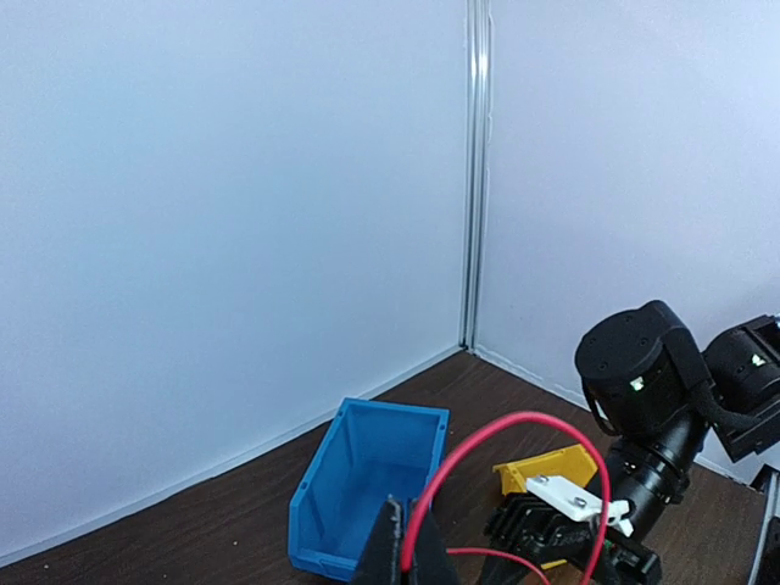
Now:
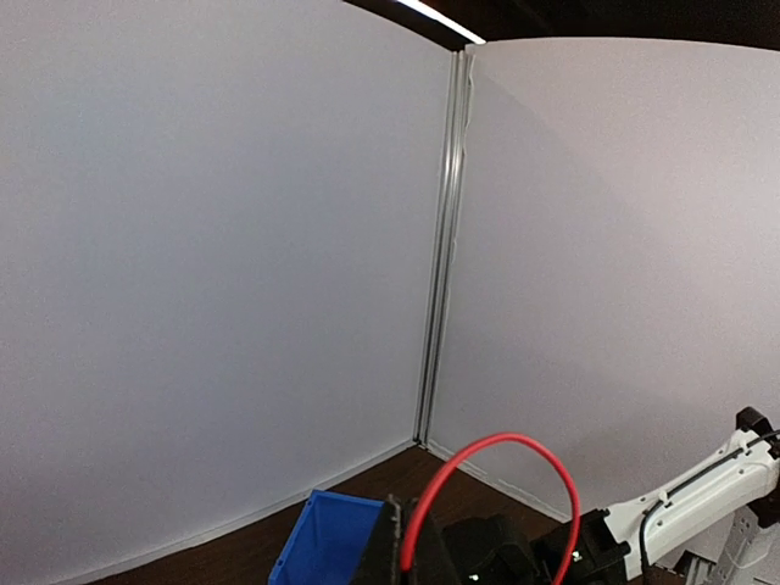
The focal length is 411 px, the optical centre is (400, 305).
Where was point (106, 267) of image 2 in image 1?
[87, 156]
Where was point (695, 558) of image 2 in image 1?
[774, 474]
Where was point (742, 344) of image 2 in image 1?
out of view
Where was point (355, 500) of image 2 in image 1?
[394, 407]
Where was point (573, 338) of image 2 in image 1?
[633, 212]
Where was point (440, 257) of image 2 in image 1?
[475, 136]
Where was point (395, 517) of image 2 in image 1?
on the gripper
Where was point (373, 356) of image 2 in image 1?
[408, 246]
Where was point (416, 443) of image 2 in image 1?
[462, 348]
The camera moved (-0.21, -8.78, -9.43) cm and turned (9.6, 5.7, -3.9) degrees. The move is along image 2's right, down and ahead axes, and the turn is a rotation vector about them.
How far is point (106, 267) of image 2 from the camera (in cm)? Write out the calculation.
In image 1: (87, 156)
Lens distortion: too large to triangulate
Depth ≈ 43.9 cm
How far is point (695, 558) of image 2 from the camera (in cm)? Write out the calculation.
In image 1: (774, 474)
Lens distortion: too large to triangulate
Depth ≈ 56.6 cm
